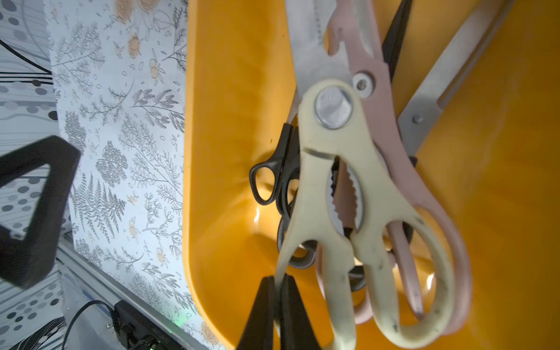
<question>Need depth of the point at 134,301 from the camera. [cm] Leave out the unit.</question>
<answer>29.1</answer>
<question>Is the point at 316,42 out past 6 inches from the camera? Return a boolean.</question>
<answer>false</answer>
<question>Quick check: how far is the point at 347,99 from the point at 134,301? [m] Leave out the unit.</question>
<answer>0.381</answer>
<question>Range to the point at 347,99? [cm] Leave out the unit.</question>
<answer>7.7</answer>
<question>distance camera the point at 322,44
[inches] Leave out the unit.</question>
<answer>3.2</answer>
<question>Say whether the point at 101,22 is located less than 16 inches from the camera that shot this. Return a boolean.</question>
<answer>true</answer>
